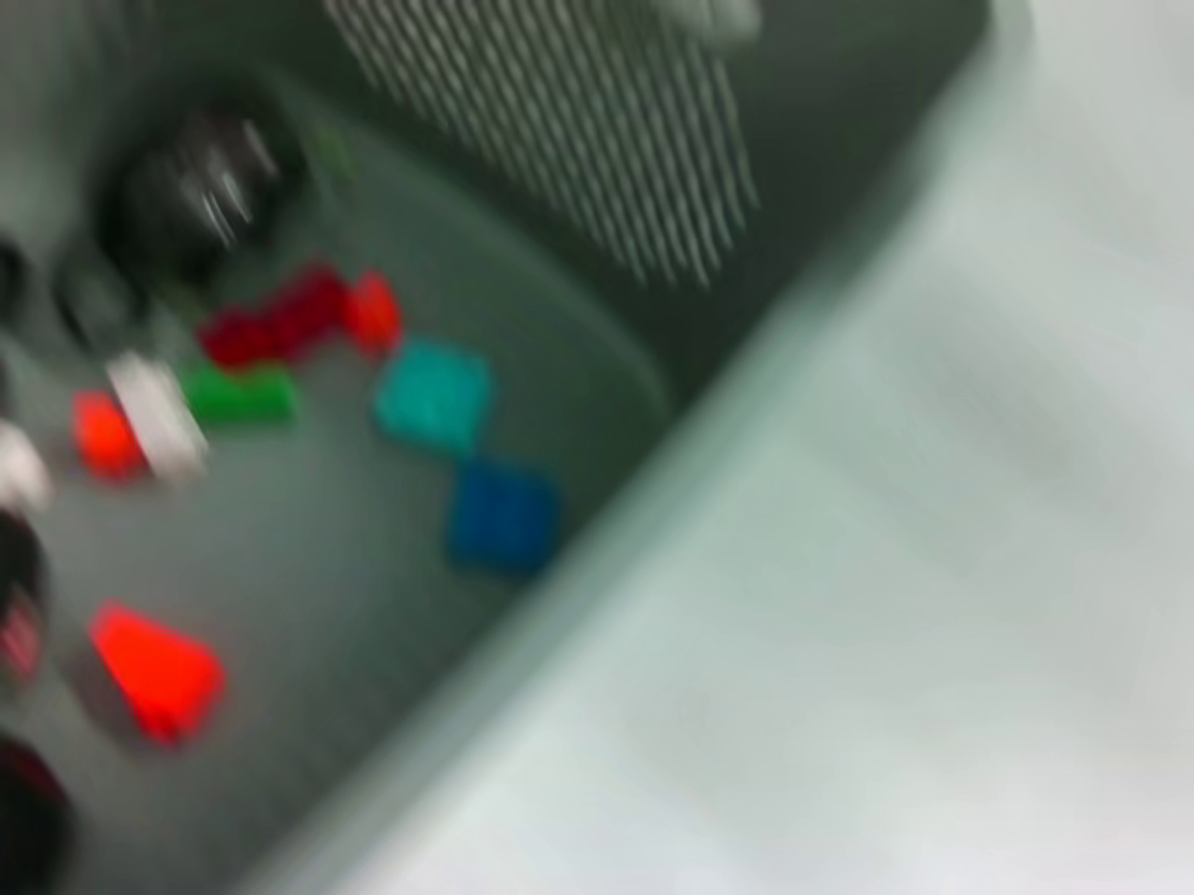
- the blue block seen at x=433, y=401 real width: 3.6 cm
